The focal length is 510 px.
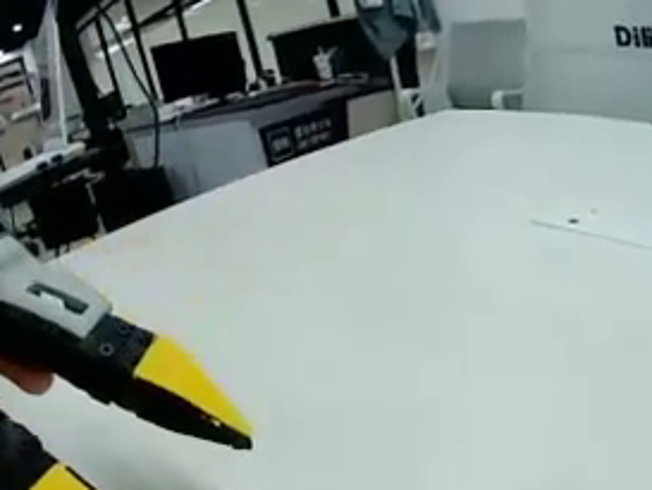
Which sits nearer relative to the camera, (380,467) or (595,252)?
(380,467)

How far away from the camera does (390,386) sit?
0.772ft

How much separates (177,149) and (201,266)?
214.4 cm

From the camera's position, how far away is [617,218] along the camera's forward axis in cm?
39.4

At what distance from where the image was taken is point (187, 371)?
0.164 metres

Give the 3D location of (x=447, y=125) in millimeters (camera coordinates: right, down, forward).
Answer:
(229, -223, 901)

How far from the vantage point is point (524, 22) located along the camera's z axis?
2.030m

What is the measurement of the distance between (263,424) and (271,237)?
262 mm

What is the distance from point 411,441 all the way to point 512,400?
0.052 meters

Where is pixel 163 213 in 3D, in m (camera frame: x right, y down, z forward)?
(-0.207, -0.044, 0.630)

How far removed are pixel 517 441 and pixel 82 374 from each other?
17.2 cm

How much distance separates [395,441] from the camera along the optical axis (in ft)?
0.654

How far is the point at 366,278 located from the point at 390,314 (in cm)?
5.5

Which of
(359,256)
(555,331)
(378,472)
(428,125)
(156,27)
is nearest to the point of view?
(378,472)

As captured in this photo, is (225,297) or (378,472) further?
(225,297)

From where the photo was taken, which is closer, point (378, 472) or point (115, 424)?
point (378, 472)

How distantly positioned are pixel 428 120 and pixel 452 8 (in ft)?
5.251

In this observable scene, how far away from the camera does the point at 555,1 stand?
1.992 m

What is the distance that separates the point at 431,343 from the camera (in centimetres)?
26.6

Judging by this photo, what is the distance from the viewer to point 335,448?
0.200 m

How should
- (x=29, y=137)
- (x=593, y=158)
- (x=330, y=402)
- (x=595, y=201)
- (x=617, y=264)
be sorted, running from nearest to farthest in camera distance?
(x=330, y=402) < (x=617, y=264) < (x=595, y=201) < (x=593, y=158) < (x=29, y=137)

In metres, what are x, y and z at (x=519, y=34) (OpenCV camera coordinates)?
(0.908, -0.967, 2.045)

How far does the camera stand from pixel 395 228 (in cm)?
43.5
